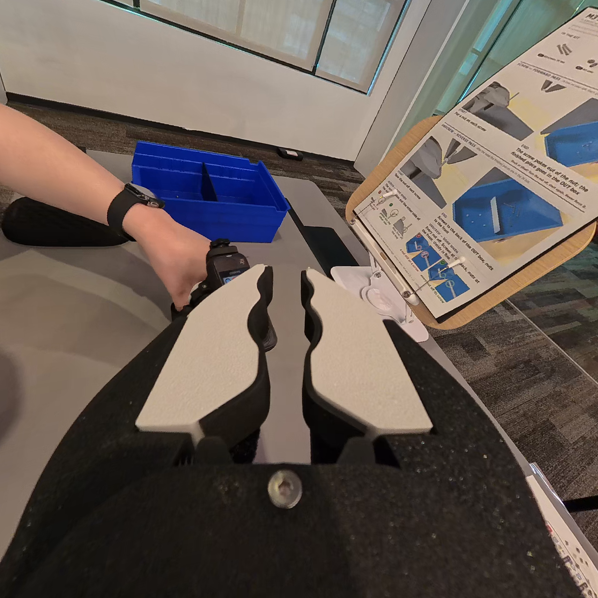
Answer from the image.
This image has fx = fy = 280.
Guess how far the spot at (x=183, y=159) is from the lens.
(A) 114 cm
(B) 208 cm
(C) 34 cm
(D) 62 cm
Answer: D
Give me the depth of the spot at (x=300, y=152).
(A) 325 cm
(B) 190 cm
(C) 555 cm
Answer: A
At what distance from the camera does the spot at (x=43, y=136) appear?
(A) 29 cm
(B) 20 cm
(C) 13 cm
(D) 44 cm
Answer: A
